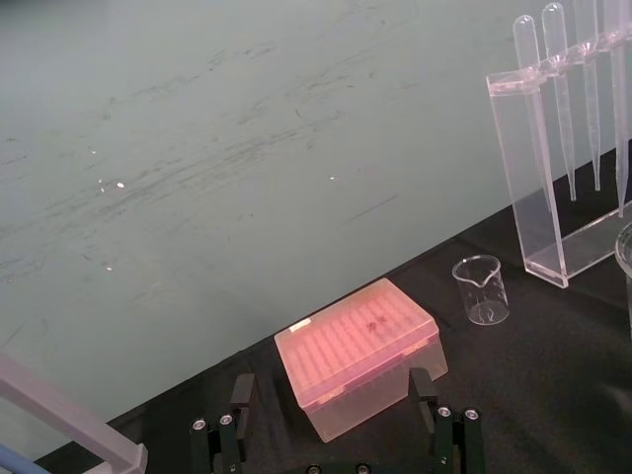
Depth of the pink box from the viewer, in mm? Leave out the unit. Answer: 297
For the pink box, is its width over 300 millimeters? Answer yes or no. Answer: No
